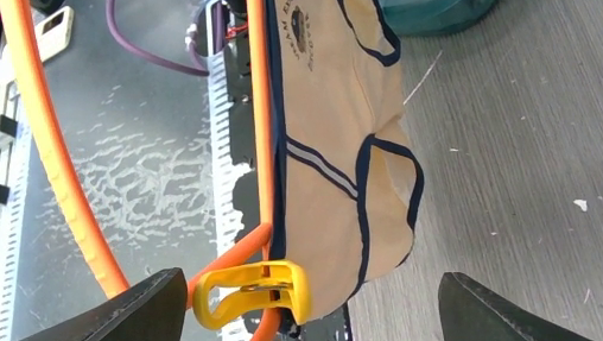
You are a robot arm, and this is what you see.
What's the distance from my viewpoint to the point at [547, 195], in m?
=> 0.368m
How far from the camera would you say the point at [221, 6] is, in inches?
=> 25.6in
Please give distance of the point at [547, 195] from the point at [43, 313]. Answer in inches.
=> 22.7in
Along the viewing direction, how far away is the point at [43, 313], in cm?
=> 61.9cm
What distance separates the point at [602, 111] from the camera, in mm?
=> 371mm
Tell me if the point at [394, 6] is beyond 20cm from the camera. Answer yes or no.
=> Yes
